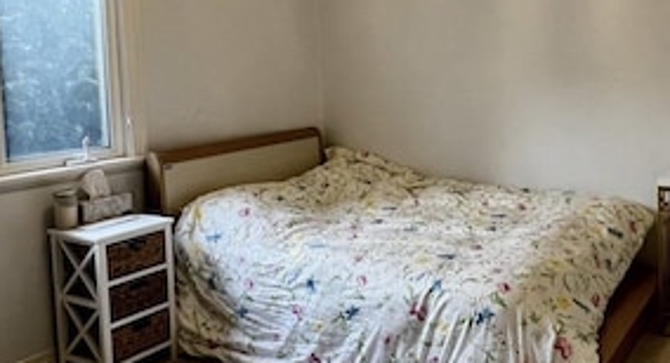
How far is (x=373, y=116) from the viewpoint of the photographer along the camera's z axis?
5.15 metres

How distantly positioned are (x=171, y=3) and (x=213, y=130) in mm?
680

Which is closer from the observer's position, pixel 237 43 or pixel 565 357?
pixel 565 357

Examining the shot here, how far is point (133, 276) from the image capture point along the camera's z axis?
3648 millimetres

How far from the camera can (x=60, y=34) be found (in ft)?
12.8

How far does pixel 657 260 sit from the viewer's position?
4.14 meters

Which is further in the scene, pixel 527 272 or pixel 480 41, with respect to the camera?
pixel 480 41

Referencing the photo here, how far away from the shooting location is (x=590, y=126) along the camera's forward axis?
432 cm

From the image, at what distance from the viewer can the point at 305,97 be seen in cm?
525

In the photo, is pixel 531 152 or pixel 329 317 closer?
pixel 329 317

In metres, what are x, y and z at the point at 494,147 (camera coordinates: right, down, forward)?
(0.92, -0.20, 4.69)

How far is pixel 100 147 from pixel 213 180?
58 cm

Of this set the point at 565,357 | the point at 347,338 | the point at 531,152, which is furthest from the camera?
the point at 531,152

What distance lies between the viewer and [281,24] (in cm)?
506

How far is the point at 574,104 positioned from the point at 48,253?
2711mm

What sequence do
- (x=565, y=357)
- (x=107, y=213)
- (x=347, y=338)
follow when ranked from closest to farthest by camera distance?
(x=565, y=357) < (x=347, y=338) < (x=107, y=213)

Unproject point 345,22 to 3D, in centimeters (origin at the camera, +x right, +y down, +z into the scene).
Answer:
(9, -97, 522)

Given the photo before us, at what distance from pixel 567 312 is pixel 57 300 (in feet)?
7.39

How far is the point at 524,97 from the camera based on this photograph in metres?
4.53

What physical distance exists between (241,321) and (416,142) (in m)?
1.82

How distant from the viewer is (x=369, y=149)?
17.0 feet

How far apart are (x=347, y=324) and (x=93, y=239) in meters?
1.10

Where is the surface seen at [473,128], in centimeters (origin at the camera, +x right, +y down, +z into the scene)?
(81, -31, 476)
